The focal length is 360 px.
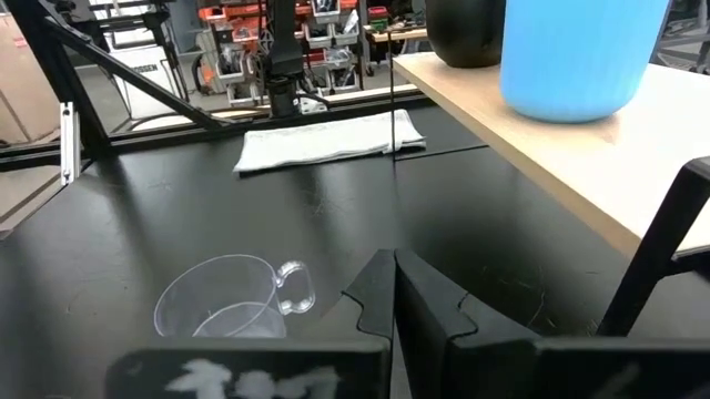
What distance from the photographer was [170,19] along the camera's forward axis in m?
3.12

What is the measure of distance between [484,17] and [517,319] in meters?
0.27

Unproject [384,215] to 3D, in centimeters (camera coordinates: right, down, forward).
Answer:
(3.3, 1.7, 42.4)

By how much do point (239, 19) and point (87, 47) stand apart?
1752 mm

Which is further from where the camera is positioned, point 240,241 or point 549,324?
point 240,241

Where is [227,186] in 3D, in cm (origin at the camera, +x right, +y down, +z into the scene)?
(-18.9, -2.1, 52.7)

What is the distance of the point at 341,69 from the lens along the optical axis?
2.28m

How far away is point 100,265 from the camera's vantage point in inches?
15.58

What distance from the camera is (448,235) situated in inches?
15.04

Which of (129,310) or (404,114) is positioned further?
(404,114)

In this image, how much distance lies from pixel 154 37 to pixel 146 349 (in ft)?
12.39

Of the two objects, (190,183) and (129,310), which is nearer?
(129,310)

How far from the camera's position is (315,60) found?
7.210 feet

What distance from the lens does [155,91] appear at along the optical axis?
2.130 feet

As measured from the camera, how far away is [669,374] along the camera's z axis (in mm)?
35

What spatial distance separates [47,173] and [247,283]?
2.163 feet

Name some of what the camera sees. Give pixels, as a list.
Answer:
- clear cup [226,299]

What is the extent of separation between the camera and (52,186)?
61.2cm
